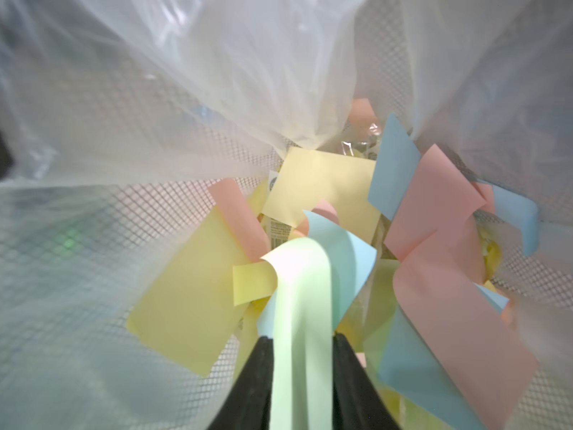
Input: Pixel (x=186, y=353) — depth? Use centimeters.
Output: 13.2 cm
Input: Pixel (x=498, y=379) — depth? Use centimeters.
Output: 10.7 cm
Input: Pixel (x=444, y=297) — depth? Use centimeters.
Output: 12.6 cm
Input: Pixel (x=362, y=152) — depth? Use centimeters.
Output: 14.7 cm
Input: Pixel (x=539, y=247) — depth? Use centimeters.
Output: 11.4 cm
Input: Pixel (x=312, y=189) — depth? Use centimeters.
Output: 15.5 cm
